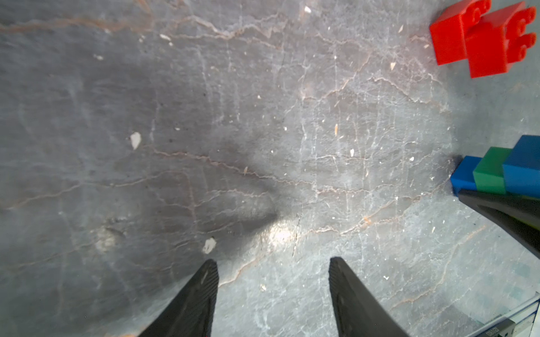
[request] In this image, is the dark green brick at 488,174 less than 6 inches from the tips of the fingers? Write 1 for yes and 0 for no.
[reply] 0
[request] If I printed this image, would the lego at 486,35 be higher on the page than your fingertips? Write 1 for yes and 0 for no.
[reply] 1
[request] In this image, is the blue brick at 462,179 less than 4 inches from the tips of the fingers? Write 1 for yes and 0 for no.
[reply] 0
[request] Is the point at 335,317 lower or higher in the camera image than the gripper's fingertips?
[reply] lower
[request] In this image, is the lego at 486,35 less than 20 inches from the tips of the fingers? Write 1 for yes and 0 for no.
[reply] 1
